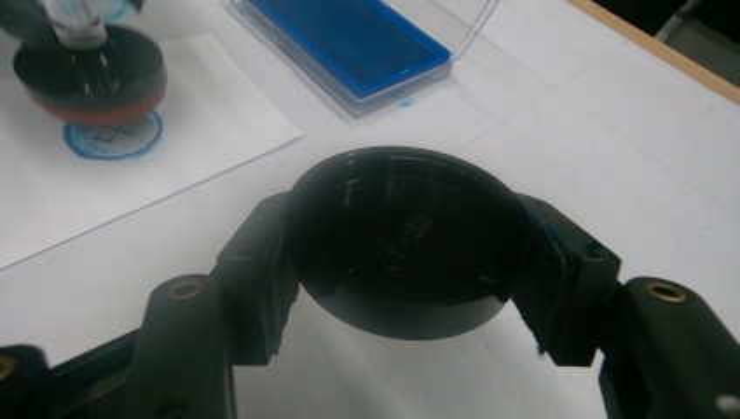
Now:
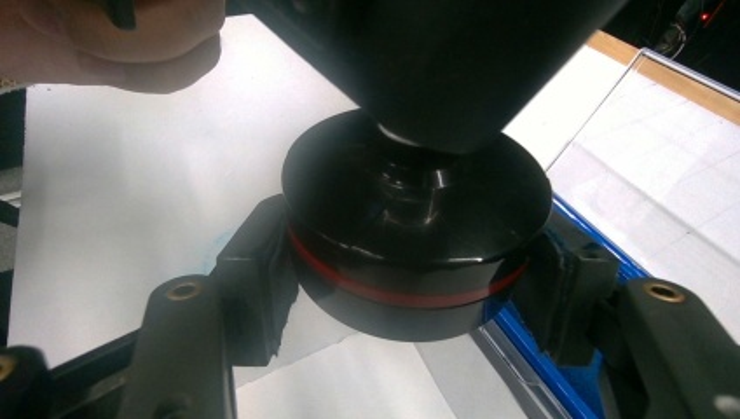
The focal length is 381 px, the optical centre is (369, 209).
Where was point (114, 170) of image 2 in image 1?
out of view
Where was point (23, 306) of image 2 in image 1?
out of view
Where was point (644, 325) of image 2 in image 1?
on the gripper
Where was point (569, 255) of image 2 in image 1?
on the gripper
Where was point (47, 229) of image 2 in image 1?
out of view
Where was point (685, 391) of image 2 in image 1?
on the gripper
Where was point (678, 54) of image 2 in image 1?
out of view
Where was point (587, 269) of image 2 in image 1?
on the gripper
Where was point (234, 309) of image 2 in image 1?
on the gripper
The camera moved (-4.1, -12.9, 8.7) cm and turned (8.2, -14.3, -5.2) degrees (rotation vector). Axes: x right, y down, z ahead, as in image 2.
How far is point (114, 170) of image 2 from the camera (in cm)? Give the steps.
In image 1: out of view, so can't triangulate
Depth by eye ≈ 23.2 cm
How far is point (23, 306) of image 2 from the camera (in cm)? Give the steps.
In image 1: out of view, so can't triangulate
Depth by eye ≈ 17.2 cm
